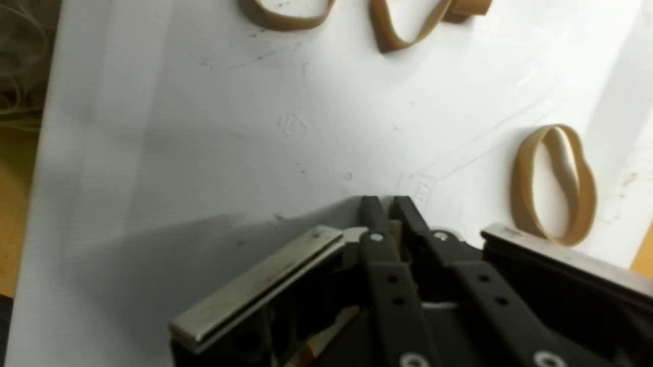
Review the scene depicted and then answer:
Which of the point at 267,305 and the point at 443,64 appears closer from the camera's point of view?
the point at 267,305

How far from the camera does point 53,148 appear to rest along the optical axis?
0.17 m

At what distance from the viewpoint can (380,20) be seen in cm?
15.9

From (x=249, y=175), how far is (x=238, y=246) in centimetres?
3.4

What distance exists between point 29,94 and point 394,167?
0.617 feet

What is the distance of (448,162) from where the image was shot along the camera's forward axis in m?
0.17

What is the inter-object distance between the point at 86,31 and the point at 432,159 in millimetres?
158

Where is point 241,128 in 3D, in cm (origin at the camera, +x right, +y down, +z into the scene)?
(-3.7, -2.5, 16.6)

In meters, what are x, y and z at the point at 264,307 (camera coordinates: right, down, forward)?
(-0.016, 0.032, 0.096)

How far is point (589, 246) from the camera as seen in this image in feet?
0.58

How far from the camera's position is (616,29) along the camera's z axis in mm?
160

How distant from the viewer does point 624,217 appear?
0.17 m

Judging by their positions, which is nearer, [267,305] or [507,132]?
[267,305]

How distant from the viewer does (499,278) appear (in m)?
0.10

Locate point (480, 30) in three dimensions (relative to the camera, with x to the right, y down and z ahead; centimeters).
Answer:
(6.7, -6.6, 16.1)

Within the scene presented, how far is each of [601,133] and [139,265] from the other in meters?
0.22

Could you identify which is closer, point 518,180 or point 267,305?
point 267,305

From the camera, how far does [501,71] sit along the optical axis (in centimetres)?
16.4

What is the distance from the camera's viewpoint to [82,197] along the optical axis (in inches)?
6.68

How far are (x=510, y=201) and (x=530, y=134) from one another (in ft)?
0.10

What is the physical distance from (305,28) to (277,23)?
0.039 feet
